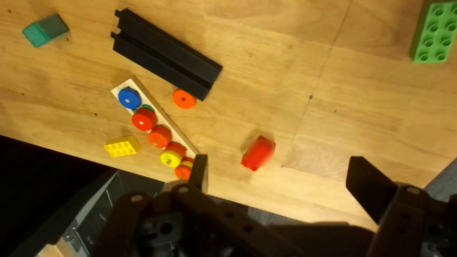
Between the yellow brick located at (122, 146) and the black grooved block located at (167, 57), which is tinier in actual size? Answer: the yellow brick
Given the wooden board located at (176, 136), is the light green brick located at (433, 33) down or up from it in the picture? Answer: up
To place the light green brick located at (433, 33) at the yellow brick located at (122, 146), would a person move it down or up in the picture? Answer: down
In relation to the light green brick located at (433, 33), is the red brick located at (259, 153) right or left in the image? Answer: left
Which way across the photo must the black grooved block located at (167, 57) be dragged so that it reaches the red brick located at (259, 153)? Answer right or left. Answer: right
